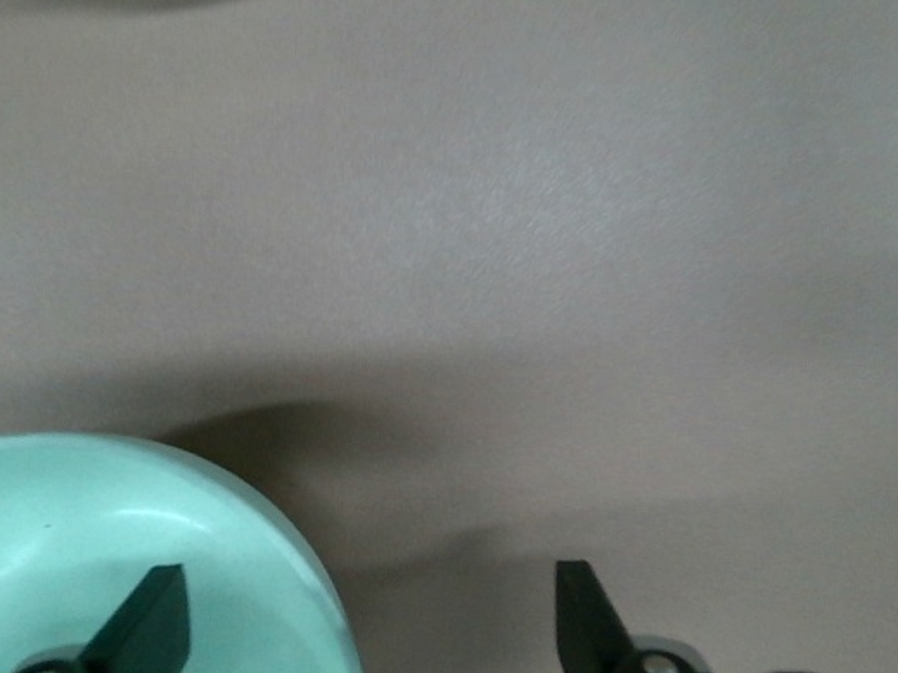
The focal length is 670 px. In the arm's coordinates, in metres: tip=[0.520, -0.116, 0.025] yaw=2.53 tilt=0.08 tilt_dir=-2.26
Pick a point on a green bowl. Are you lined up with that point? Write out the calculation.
Green bowl: pixel (2, 545)
Spot straight below the gripper: (376, 540)
Offset right in the image ~ -0.099 m
Offset up in the image ~ 0.004 m
Image right, in the arm's axes = (cos(yaw), sin(yaw)) = (cos(2.53), sin(2.53)) = (-0.819, 0.574)
Image up, in the arm's axes = (-sin(yaw), cos(yaw)) = (-0.574, -0.819)
Move = offset right * image right + offset up * image up = -0.099 * (-0.819, 0.574) + 0.004 * (-0.574, -0.819) = (0.079, -0.060) m
New position = tip + move = (0.520, -0.116) + (0.079, -0.060) = (0.599, -0.176) m
Distance to move = sqrt(0.079**2 + (-0.060)**2) = 0.099 m
Lined up (within 0.02 m)? 0.099 >= 0.02, so no
